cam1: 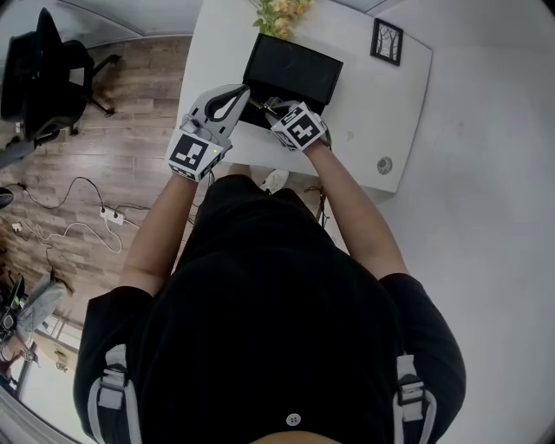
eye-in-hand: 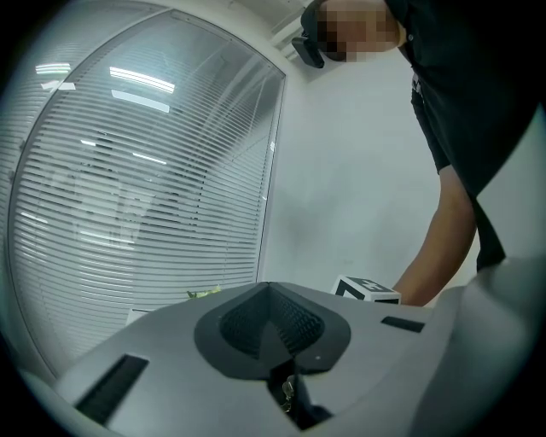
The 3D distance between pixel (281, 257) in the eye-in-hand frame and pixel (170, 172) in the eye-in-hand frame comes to 58 cm.
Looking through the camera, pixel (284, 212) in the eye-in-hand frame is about 63 cm away.
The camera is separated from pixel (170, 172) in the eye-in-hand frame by 36 cm.
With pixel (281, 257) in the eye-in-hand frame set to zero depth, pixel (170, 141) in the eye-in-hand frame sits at -26 cm.
